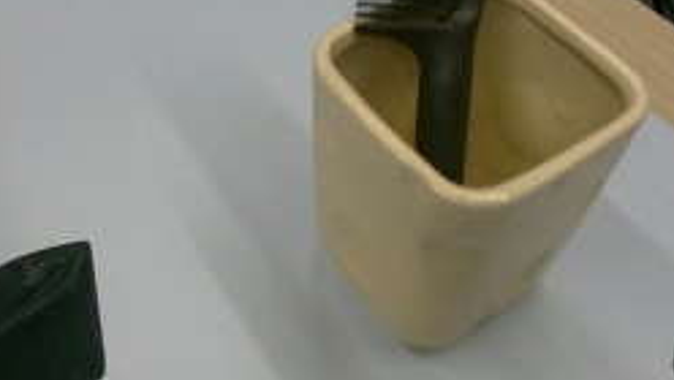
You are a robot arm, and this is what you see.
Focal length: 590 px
<question>The cup @ [468, 199] vs the comb @ [441, 26]: is the first one nearer the camera? (Y/N)</question>
<answer>Y</answer>
<question>Pixel [529, 107] closer than 14 centimeters to the lens? (Y/N)</question>
<answer>N</answer>
<question>Tell me: pixel [194, 14] or pixel [539, 19], which is nearer the camera?</question>
<answer>pixel [539, 19]</answer>
<question>How far into the scene is pixel [373, 80], counting from the camera? No need to be exact.</question>
<answer>21 centimeters</answer>
